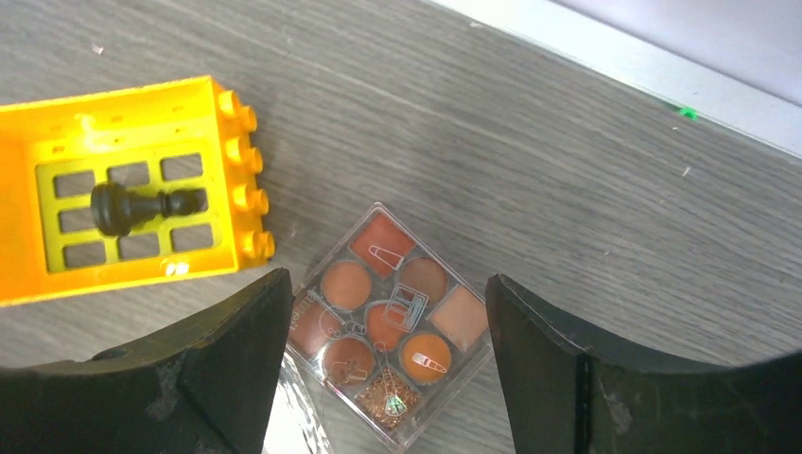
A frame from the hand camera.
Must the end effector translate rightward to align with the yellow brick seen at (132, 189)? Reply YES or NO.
NO
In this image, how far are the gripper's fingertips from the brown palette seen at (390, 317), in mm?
Looks like 19 millimeters.
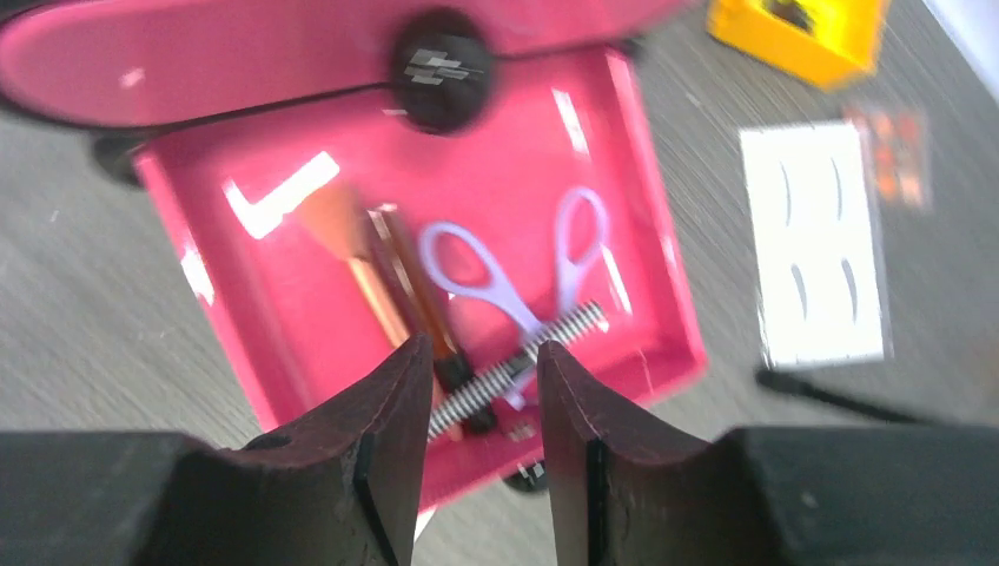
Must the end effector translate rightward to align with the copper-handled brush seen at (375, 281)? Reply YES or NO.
NO
